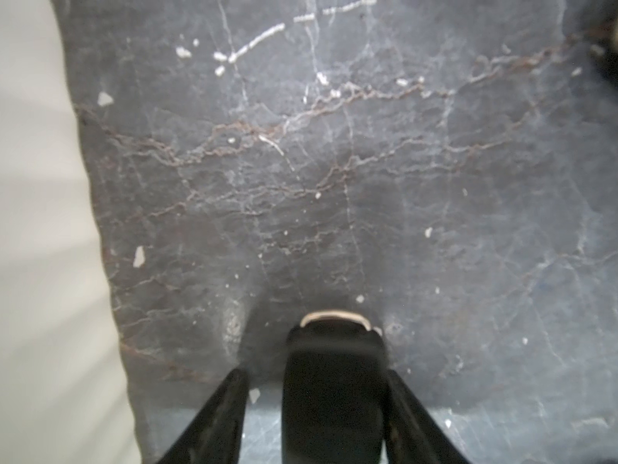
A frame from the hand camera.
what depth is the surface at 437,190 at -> Seen from the camera, the surface at 437,190 lies at a depth of 8.1 cm.
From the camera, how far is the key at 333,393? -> The distance between the lens and the key at 333,393 is 8.1 cm.
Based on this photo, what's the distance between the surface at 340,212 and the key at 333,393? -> A string stretched from the surface at 340,212 to the key at 333,393 would measure 5.3 cm.
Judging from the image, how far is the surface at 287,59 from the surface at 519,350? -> The vector from the surface at 287,59 to the surface at 519,350 has a length of 12.2 cm.
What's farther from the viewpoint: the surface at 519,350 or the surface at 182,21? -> Of the surface at 519,350 and the surface at 182,21, the one farther from the camera is the surface at 519,350.
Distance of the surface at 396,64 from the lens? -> The photo places the surface at 396,64 at a depth of 7.4 cm.
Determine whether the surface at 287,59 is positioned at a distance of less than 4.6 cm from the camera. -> No
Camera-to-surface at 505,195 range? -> The z-distance from the camera to the surface at 505,195 is 8.1 cm.
